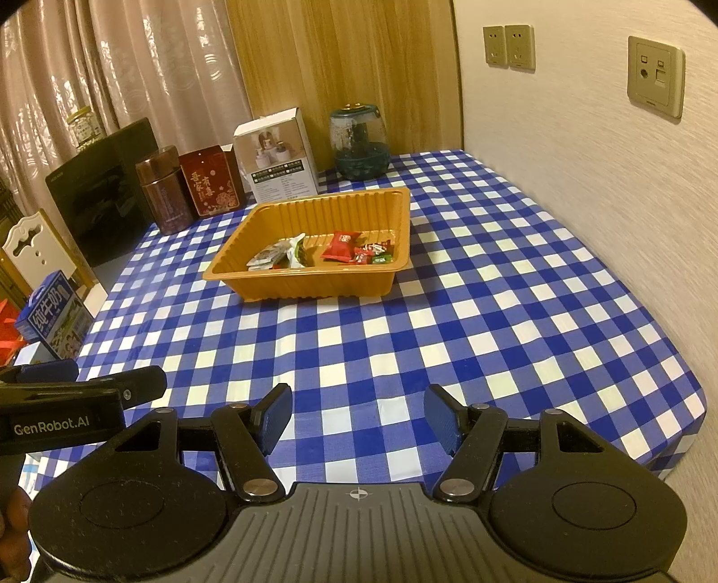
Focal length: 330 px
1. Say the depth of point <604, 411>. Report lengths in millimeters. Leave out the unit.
253
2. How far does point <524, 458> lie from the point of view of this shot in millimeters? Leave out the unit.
221
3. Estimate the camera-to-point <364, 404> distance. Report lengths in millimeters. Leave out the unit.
317
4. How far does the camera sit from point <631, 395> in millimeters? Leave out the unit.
253
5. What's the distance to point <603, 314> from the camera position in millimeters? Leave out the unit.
337
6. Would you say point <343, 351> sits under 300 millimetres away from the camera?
No
